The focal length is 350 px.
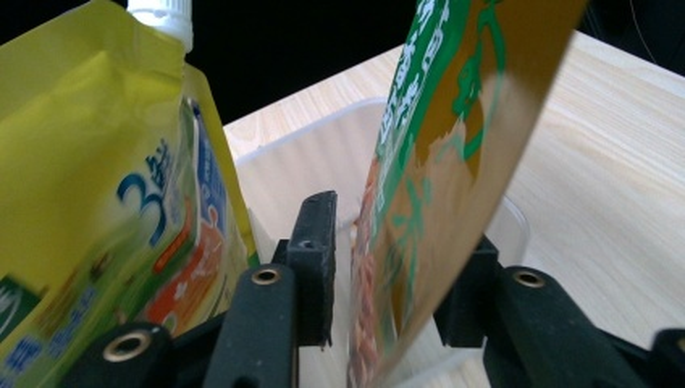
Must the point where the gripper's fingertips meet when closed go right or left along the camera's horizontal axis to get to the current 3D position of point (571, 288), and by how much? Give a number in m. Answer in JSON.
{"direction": "right", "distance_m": 0.128}

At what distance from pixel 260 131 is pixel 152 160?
0.284 m

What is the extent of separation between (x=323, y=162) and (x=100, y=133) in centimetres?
15.6

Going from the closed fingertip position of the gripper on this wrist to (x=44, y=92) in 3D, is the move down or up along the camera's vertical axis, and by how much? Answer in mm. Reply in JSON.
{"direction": "up", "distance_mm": 30}

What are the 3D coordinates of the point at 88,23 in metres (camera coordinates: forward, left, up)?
(0.091, 0.067, 0.045)

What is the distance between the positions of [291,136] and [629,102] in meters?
0.279

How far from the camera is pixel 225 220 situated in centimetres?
17.4

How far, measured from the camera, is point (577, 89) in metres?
0.311

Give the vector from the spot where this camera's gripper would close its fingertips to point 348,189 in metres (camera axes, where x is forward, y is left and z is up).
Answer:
(0.150, 0.004, 0.010)

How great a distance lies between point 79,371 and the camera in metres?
0.053

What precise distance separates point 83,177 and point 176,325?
0.070 metres

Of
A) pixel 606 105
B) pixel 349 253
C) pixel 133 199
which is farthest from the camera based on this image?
pixel 606 105

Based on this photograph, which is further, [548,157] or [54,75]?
[548,157]

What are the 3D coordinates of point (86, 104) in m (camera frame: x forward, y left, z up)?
(0.088, 0.064, 0.023)

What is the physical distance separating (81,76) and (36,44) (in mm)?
11

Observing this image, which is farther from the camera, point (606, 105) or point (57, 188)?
point (606, 105)

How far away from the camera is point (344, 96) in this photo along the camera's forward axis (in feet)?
1.279

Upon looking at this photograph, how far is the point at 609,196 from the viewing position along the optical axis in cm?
24.0

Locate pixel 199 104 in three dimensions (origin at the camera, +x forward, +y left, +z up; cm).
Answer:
(15.6, 6.4, 4.0)

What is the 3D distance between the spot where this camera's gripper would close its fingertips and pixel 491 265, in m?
0.045

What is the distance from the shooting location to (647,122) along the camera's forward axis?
271 mm

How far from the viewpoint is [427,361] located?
205 mm

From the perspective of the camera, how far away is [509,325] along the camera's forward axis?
65 mm

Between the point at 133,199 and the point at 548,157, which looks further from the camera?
the point at 548,157

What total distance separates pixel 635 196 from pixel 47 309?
0.309 metres

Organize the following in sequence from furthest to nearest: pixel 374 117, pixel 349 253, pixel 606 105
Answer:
1. pixel 606 105
2. pixel 349 253
3. pixel 374 117

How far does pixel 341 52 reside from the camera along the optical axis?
32.83 inches
